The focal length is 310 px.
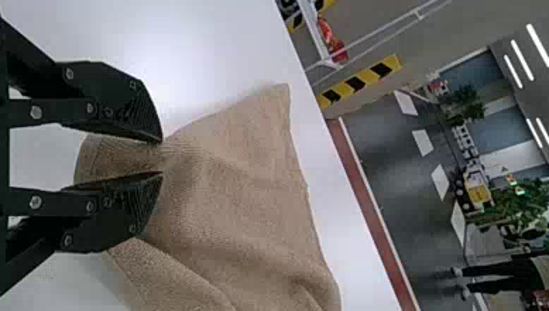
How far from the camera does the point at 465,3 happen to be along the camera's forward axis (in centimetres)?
171.7

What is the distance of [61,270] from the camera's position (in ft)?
0.72

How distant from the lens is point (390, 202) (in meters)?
3.47

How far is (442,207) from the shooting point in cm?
586.4

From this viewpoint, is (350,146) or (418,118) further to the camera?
(418,118)

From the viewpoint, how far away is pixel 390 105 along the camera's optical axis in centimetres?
560.2

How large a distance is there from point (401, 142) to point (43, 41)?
5.39 m

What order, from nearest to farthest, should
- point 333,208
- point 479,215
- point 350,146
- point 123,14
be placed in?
point 123,14, point 333,208, point 350,146, point 479,215

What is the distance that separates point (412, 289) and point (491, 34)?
231.3cm

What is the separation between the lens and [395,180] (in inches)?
157.62

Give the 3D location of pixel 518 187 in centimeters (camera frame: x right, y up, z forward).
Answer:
(596.6, -77.9, 758.3)

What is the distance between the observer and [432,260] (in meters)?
3.95

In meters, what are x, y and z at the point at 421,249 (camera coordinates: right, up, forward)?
(1.777, -1.141, 3.737)

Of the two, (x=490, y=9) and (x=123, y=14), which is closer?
(x=123, y=14)

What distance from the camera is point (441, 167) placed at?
300.59 inches

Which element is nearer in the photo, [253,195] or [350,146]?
[253,195]

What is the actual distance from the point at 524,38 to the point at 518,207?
4002 millimetres

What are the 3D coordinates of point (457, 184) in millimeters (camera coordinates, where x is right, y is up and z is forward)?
(4867, -771, 8213)

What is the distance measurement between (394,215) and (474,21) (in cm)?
221.1

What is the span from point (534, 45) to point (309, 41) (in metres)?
7.47

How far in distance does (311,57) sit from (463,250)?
5.42 m

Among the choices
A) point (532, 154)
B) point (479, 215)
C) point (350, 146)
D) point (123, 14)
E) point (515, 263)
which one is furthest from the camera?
point (532, 154)

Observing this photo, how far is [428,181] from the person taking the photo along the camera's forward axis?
18.774 feet
